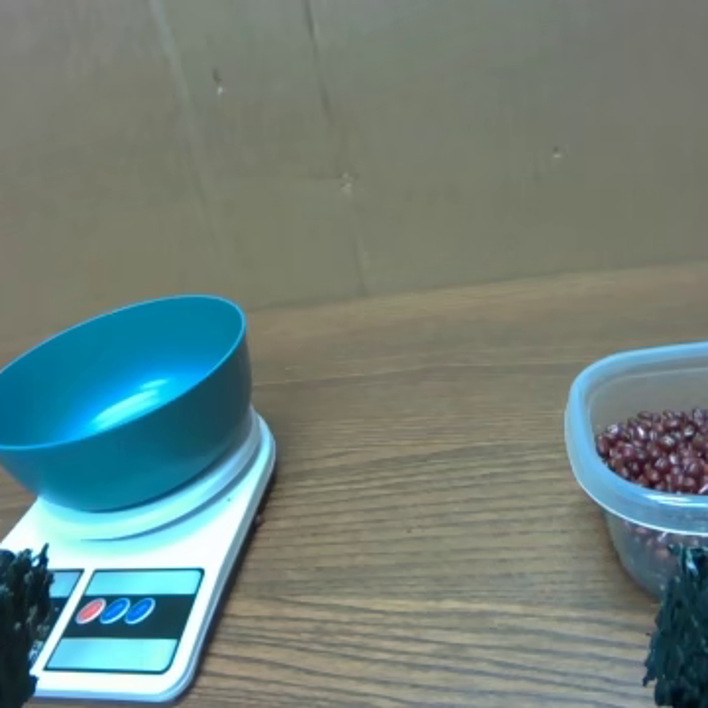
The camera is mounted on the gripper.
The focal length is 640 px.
Is the white kitchen scale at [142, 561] positioned less than 100 millimetres from the arm's fingertips?
no
from the fingertips, is the blue bowl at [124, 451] under 180 millimetres away
no
